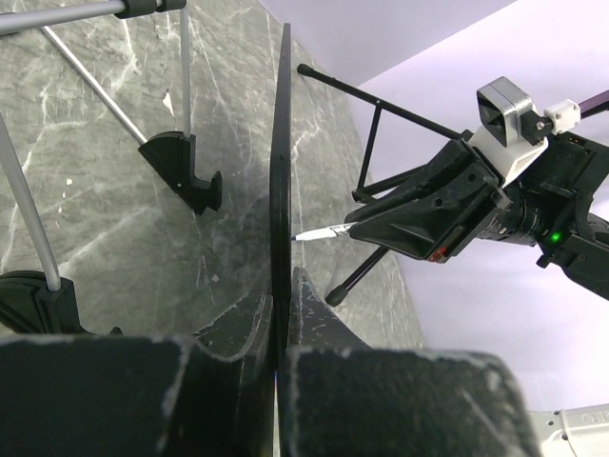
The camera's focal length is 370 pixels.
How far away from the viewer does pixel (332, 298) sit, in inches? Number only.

17.8

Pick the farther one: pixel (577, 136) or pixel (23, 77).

pixel (577, 136)

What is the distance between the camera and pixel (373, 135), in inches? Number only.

24.8

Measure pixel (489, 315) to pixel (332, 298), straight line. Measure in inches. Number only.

19.0

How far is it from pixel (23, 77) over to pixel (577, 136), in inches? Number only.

16.7

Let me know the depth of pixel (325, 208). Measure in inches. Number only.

22.0

